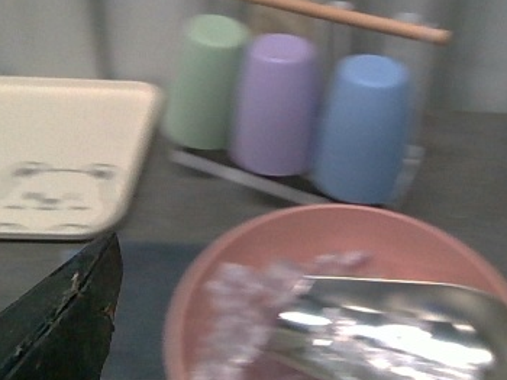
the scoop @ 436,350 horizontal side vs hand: right
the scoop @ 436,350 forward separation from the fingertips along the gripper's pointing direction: 5.2in
